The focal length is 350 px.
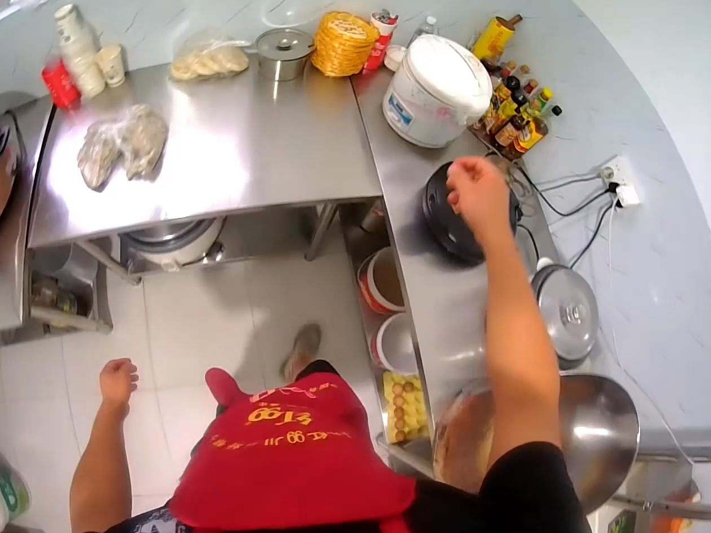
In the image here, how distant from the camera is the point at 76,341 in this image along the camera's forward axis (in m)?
1.183

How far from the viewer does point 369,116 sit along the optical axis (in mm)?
982

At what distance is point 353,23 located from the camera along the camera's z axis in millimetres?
867

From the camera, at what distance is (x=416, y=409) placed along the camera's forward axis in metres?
1.313

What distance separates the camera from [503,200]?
432 millimetres

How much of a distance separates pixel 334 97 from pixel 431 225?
1.768 ft

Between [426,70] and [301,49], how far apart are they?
39.4 cm

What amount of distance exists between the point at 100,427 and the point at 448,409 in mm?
742

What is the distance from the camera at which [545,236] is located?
105.4 cm

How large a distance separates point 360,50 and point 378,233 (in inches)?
32.04

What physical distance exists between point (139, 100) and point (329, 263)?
5.215 feet

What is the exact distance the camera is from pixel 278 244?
150.3 cm

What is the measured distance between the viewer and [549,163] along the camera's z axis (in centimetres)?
100.3

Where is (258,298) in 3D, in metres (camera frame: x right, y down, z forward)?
(-0.437, 0.141, 1.518)

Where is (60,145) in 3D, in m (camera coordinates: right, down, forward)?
(-1.141, -0.495, 0.920)

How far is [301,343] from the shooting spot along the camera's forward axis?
55.45 inches

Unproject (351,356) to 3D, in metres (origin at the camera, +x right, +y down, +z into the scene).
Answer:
(-0.016, 0.408, 1.530)

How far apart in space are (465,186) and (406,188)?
0.467 m
